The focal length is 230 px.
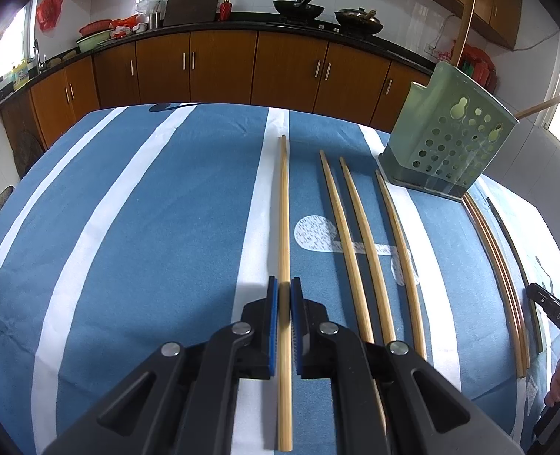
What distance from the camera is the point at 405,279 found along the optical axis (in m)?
0.144

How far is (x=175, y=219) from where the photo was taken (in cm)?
15.1

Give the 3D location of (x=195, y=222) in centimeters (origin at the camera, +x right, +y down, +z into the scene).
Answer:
(-5.9, -0.4, 15.2)

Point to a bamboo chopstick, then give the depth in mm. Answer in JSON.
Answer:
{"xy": [283, 209], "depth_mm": 169}

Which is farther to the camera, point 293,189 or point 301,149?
point 301,149

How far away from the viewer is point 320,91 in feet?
3.728

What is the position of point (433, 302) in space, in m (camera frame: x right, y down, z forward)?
(0.115, 0.056, 0.135)

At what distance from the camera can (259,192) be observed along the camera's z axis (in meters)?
0.180

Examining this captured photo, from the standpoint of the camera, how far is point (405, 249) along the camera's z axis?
0.157 m

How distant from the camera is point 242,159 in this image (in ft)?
0.673

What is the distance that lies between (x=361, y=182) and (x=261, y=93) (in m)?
1.214

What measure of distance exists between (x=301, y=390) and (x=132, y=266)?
0.406 feet

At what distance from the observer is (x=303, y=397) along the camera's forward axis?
0.092m

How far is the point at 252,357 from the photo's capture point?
6.3 cm

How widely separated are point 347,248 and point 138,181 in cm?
18.0

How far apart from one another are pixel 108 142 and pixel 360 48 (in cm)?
128.8

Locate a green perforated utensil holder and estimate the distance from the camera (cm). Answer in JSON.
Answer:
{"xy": [450, 139], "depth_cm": 16.8}

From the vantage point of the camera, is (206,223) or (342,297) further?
(206,223)

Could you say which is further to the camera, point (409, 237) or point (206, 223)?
point (409, 237)
